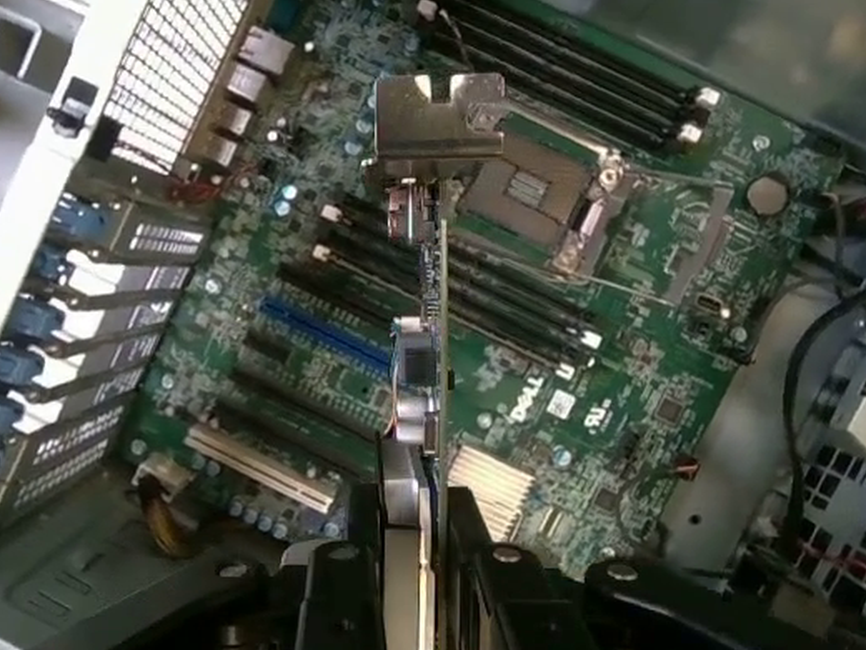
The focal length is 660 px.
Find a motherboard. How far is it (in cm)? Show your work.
Location: (615, 279)
Opposite edges: (226, 184), (713, 413)
Span in pixels = sqrt((713 - 226)**2 + (413 - 184)**2) = 538 px
Physical span ~ 28.6 cm
Distance from the camera = focal length * physical span / span in pixels = 660 * 28.6 / 538 = 35.1 cm
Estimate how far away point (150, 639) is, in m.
0.08
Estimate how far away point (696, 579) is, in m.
0.35
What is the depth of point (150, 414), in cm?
36.5
